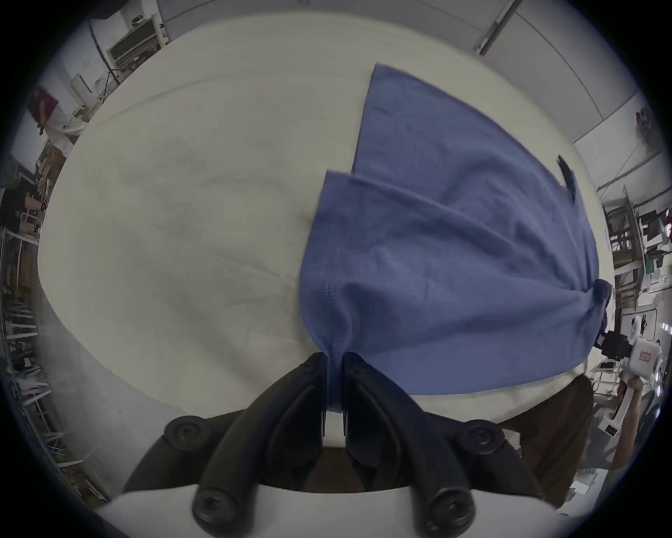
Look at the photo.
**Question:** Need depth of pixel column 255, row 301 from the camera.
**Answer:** 12.2 centimetres.

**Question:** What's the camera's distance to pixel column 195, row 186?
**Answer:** 11.5 centimetres.

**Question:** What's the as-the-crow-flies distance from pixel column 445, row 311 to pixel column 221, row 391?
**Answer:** 19.8 centimetres.

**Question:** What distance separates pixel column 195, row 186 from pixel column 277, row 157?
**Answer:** 6.5 centimetres.

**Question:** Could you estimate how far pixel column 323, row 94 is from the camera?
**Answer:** 12.3 centimetres.

